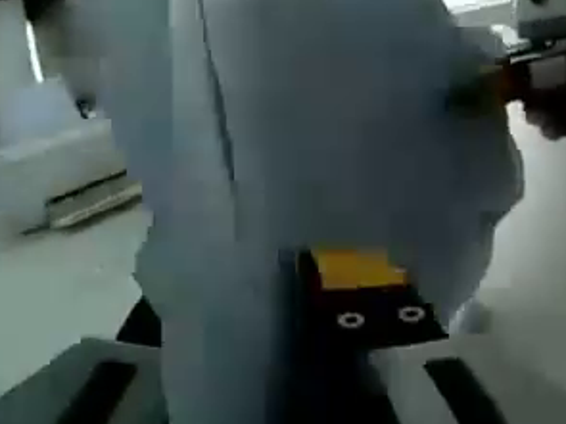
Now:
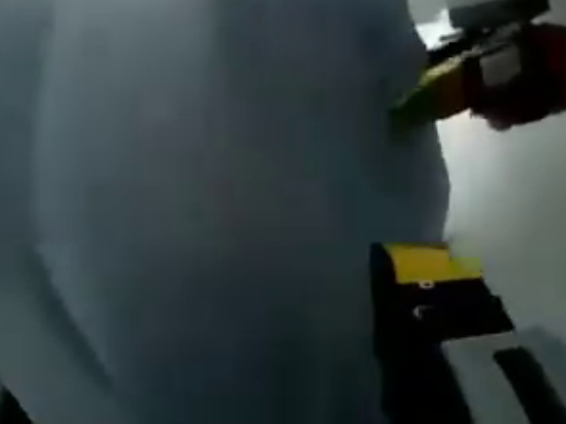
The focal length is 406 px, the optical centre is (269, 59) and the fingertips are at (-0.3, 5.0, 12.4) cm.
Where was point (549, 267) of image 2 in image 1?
out of view
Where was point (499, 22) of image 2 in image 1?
[561, 36]
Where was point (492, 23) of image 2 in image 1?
[554, 37]
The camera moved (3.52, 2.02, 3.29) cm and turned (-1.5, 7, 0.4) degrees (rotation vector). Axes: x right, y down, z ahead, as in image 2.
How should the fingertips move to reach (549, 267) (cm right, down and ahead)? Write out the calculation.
Match in image 1: out of view, so can't triangulate
Depth by eye ≈ 19.2 cm
Right of the camera ≈ 18.3 cm
Down from the camera ≈ 13.6 cm
Offset = (right, down, depth) - fingertips = (18.3, 13.6, 19.2) - (-0.3, 5.0, 12.4) = (18.6, 8.6, 6.8) cm
Between the fingers? no
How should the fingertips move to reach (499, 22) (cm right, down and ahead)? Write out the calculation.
Match in image 1: (561, 36)
Lens distortion: too large to triangulate
Depth by eye ≈ 27.4 cm
Right of the camera ≈ 17.6 cm
Down from the camera ≈ -2.9 cm
Offset = (right, down, depth) - fingertips = (17.6, -2.9, 27.4) - (-0.3, 5.0, 12.4) = (17.9, -7.9, 15.0) cm
Between the fingers? no
